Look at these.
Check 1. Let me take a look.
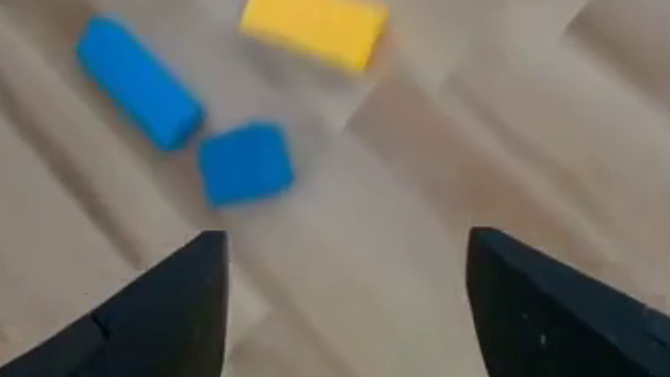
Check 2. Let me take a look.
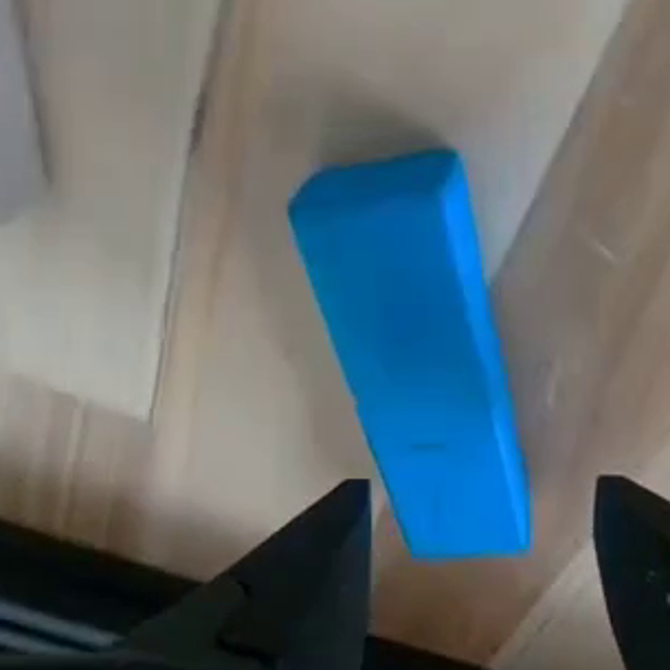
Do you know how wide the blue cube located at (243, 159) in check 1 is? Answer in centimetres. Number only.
4.1
